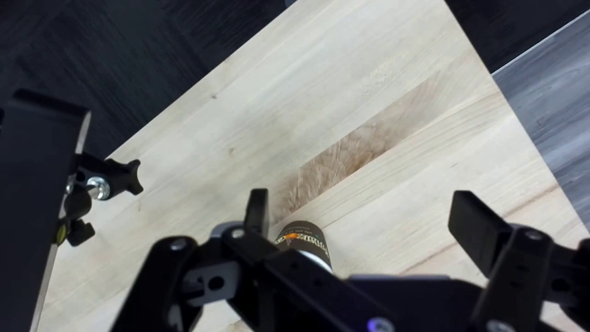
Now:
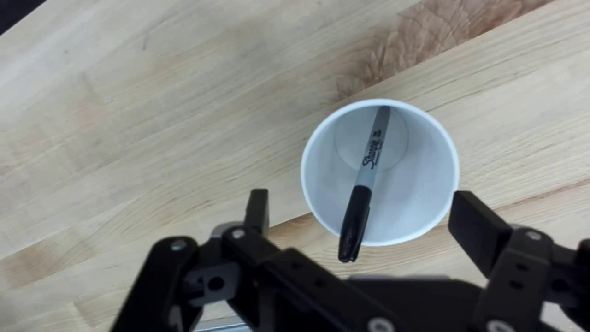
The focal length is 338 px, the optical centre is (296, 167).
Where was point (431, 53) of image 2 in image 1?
[326, 187]
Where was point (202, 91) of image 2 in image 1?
[183, 231]
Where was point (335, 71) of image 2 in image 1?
[269, 206]
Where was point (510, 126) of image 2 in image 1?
[388, 223]
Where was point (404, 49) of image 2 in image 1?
[309, 187]
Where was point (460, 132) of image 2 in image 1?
[358, 231]
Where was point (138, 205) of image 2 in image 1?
hidden
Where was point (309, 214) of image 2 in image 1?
hidden
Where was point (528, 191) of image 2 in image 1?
[412, 260]
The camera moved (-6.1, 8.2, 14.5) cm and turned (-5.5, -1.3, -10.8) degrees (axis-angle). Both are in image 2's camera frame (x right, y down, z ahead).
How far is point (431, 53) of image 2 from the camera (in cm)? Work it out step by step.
Same point in image 1: (326, 187)
Lens distortion: small
With the camera's turn undone = (326, 187) rotated by (5.5, 1.3, 10.8) degrees = (332, 161)
Disparity in y = 161 - 53 = 108 px
Pixels from centre = 161 - 167 = -6 px
Depth = (focal length × move down - pixels from centre × move ahead) / disparity = (338 × 8.2 - (-6) × 14.5) / 108 = (2771.6 - (-87)) / 108 = 2858.6 / 108 = 26.5 cm
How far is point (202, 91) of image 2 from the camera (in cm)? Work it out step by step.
Same point in image 1: (183, 231)
Lens distortion: small
With the camera's turn undone = (183, 231) rotated by (5.5, 1.3, 10.8) degrees = (186, 177)
Disparity in y = 177 - 91 = 86 px
Pixels from centre = 177 - 167 = 10 px
Depth = (focal length × move down - pixels from centre × move ahead) / disparity = (338 × 8.2 - 10 × 14.5) / 86 = (2771.6 - 145) / 86 = 2626.6 / 86 = 30.5 cm
